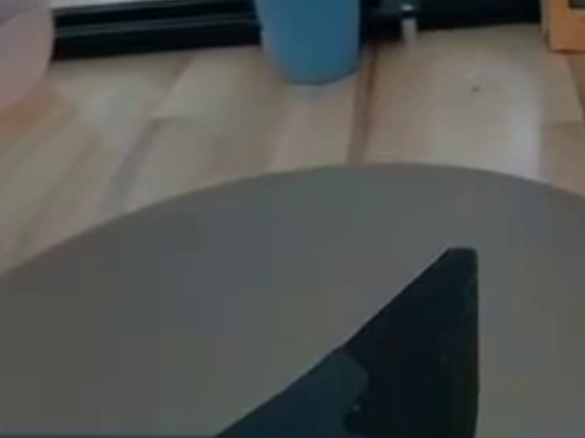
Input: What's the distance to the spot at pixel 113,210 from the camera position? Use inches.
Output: about 18.5 inches
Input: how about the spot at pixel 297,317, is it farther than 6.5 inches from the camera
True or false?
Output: true
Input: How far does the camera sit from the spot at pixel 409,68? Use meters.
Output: about 0.565 meters
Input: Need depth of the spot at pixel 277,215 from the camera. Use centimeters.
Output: about 43.0 centimeters
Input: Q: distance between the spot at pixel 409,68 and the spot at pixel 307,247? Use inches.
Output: about 8.5 inches
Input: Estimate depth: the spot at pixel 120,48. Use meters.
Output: about 0.676 meters
